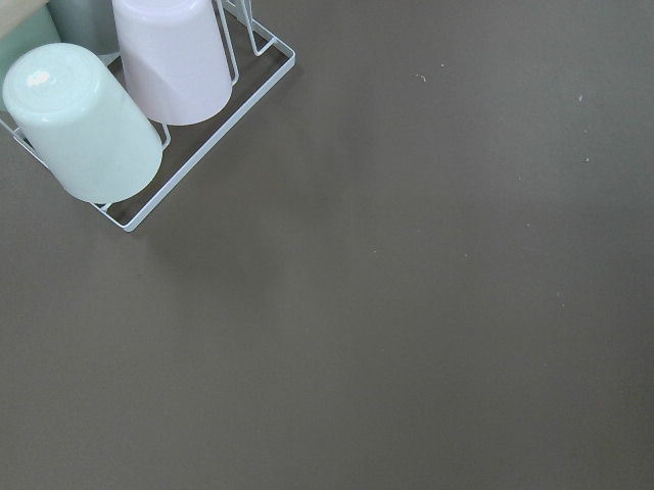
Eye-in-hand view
Between pixel (230, 375) and pixel (594, 154), what's closest to the camera?
Options: pixel (594, 154) | pixel (230, 375)
pixel (230, 375)
What's the range from the camera to pixel (638, 263)?
Options: 126mm | 236mm | 445mm | 837mm
445mm
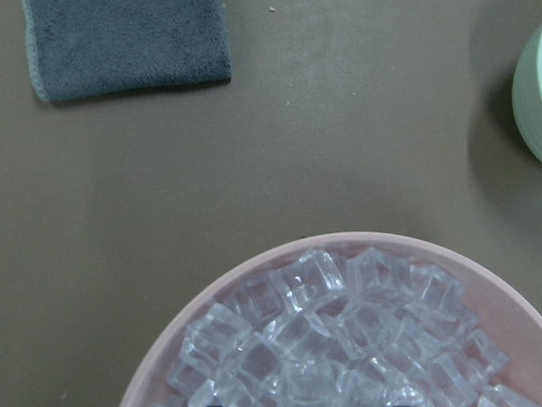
Between pixel (285, 60) and pixel (253, 263), what's closest to the camera?
Options: pixel (285, 60) | pixel (253, 263)
pixel (253, 263)
What's the range from the camera to pixel (16, 342)?
Options: 987mm | 239mm | 486mm
239mm
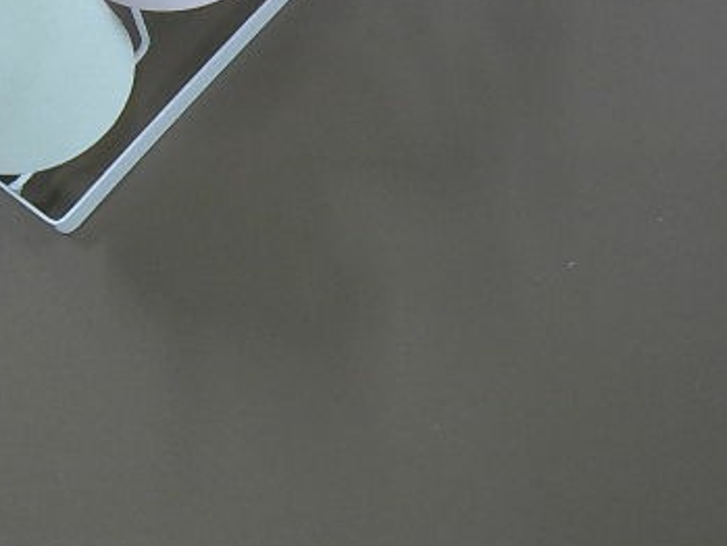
Between pixel (44, 128) and pixel (623, 351), what's closest to the camera?
Options: pixel (623, 351) | pixel (44, 128)
pixel (44, 128)
What's the range from the camera to pixel (317, 384)?
Options: 195mm | 402mm
402mm
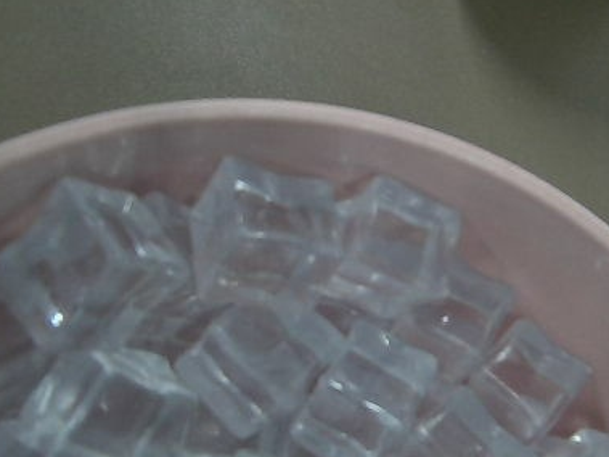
Between pixel (77, 166) and pixel (359, 266), what's closest to the camera?
Options: pixel (77, 166) | pixel (359, 266)
pixel (77, 166)
What's the range from the camera to pixel (235, 428)?
Options: 80mm | 44mm | 146mm
146mm
